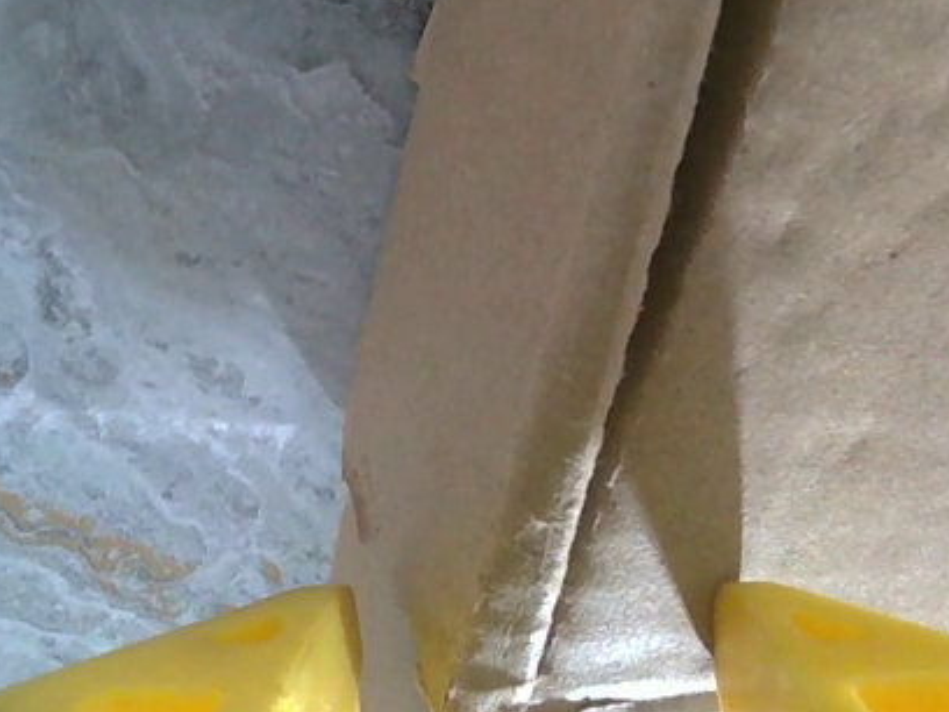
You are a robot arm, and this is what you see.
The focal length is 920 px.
Checking: how far is the box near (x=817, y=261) from my camera right now?
Answer: It's 0.078 m away.
Please give the horizontal and the vertical move that line up the jaws with the box.
Answer: 0.024 m right and 0.040 m up.
